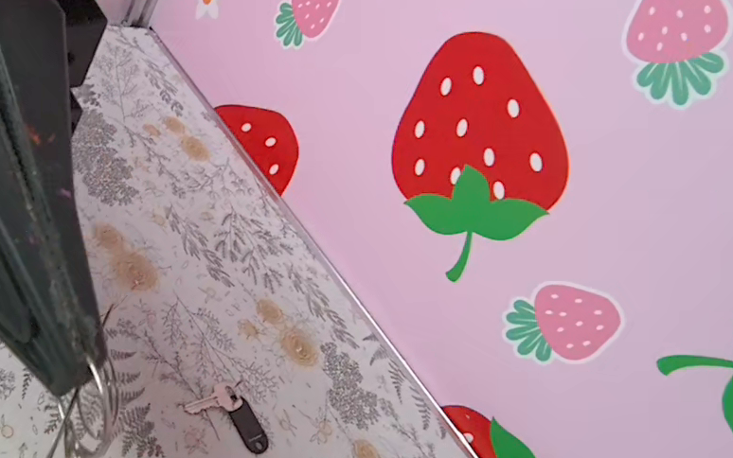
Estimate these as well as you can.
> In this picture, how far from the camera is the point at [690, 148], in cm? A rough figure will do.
59 centimetres
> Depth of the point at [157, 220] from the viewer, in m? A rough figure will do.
0.61 metres
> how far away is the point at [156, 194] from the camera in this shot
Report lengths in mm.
640 millimetres
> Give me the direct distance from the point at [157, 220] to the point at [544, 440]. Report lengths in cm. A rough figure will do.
41 centimetres
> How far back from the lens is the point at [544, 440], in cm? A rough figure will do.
67 centimetres
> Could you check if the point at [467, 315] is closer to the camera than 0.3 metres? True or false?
false
